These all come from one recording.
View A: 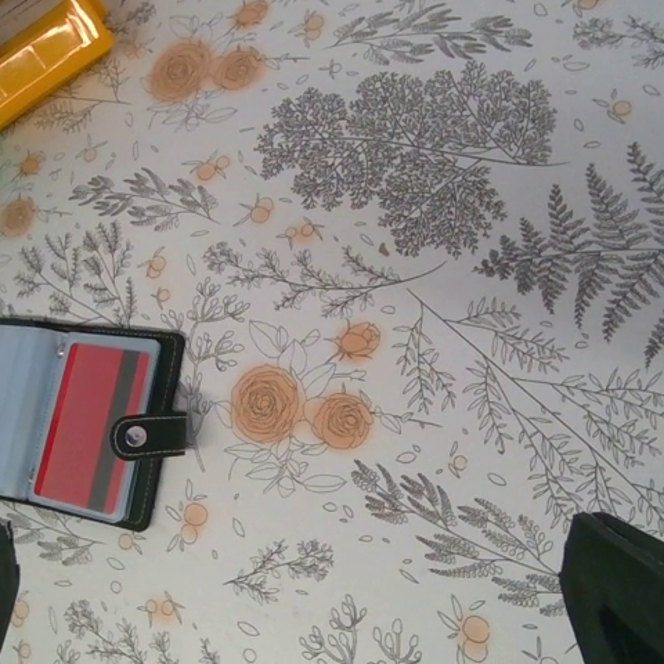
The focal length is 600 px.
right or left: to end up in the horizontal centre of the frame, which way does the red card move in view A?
Right

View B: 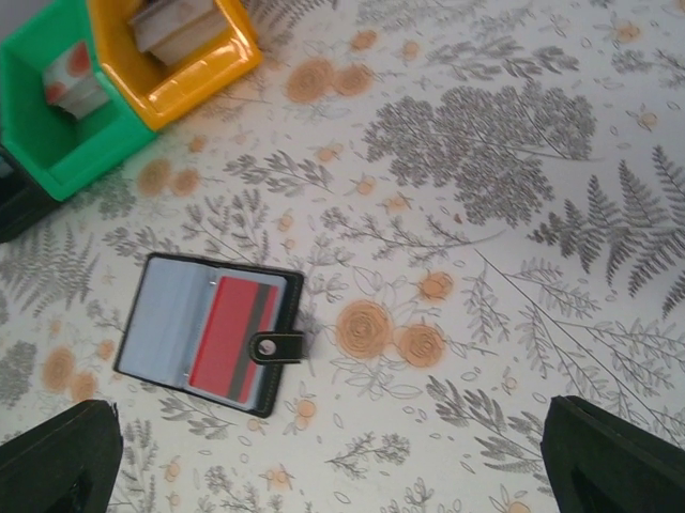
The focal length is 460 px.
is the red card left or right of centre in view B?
Left

